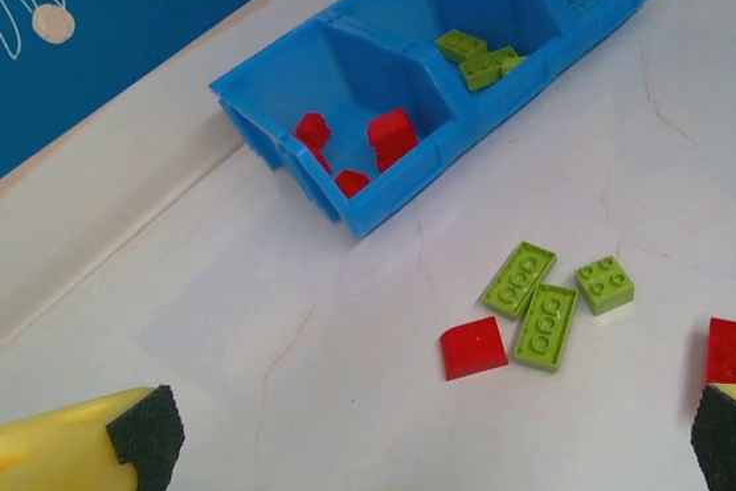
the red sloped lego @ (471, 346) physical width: 0.04 m
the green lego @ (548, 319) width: 0.03 m
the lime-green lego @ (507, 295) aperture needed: 0.03 m
